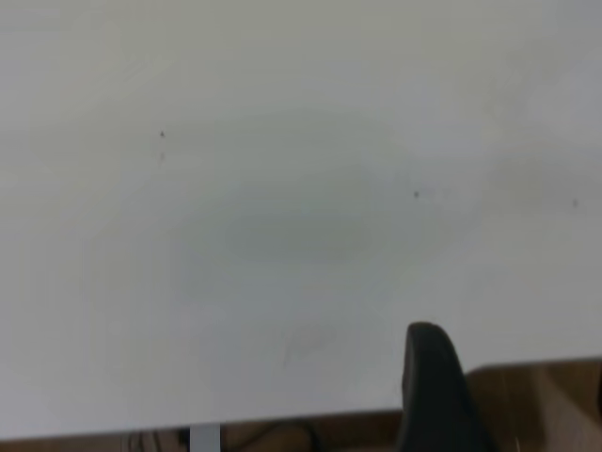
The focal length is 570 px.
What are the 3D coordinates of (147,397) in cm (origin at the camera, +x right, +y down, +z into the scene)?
(-11.0, 11.4, 40.0)

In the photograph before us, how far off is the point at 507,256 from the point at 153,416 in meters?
0.280

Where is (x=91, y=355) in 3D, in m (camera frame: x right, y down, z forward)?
(-0.152, 0.087, 0.410)

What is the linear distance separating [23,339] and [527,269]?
14.56 inches

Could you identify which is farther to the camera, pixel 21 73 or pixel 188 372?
pixel 21 73

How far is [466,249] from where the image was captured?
44.0 cm

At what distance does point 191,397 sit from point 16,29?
0.356 metres

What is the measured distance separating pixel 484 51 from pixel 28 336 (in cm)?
42.9

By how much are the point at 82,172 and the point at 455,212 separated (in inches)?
11.66

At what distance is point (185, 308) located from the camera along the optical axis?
1.386 ft

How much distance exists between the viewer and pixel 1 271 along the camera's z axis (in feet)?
1.414

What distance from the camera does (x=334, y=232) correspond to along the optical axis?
444 mm

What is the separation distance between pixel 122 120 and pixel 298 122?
145 mm

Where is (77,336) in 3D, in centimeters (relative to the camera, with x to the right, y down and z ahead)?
(-16.4, 7.4, 41.5)

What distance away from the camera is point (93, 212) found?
44.9 centimetres

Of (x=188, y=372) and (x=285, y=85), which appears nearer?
(x=188, y=372)

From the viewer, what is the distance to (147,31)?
50.9cm

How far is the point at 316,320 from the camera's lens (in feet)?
1.376

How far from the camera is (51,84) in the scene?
0.489m

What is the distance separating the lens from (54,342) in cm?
41.3
